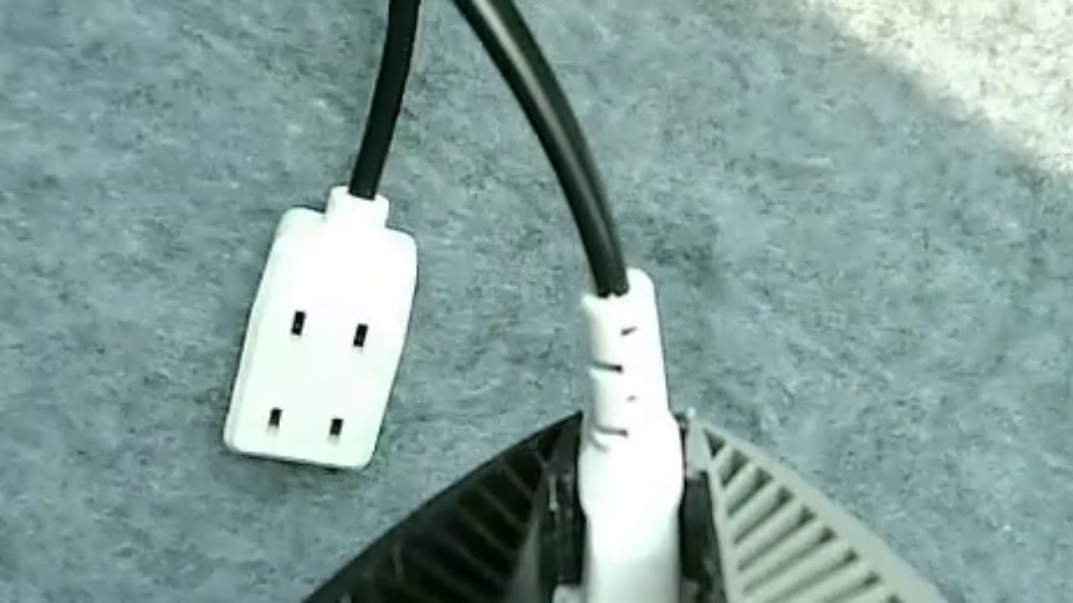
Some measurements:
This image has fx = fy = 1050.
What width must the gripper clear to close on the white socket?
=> 2.9 centimeters
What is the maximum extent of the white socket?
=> 5.5 centimeters
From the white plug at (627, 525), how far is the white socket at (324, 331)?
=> 11.0 centimeters
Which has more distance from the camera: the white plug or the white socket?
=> the white socket
